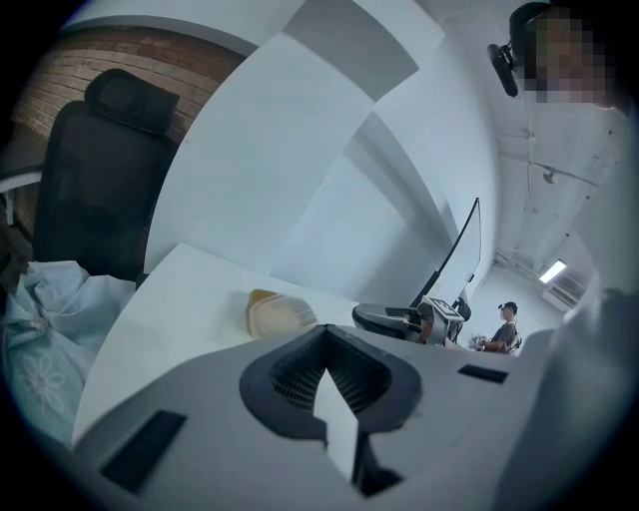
<question>In terms of distance from the camera, does pixel (217,317) exceed pixel (396,303)?</question>
<answer>No.</answer>
<question>How far does pixel (348,132) lie from the point of view of this shot? Tell me briefly.</question>
<answer>0.401 m from the camera.</answer>
<question>distance pixel (396,303) and pixel (309,151)
Tell me briefly.</question>
<answer>They're about 1.429 m apart.</answer>
<question>Is pixel (350,174) in excess of 0.3 m from the lens?</question>
<answer>Yes.</answer>
<question>From the camera, how far is pixel (246,126)? Tell me briefly.</question>
<answer>0.301 m from the camera.</answer>
<question>Depth of pixel (368,258) from the viewer? Tell me briefly.</question>
<answer>It's roughly 0.914 m from the lens.</answer>
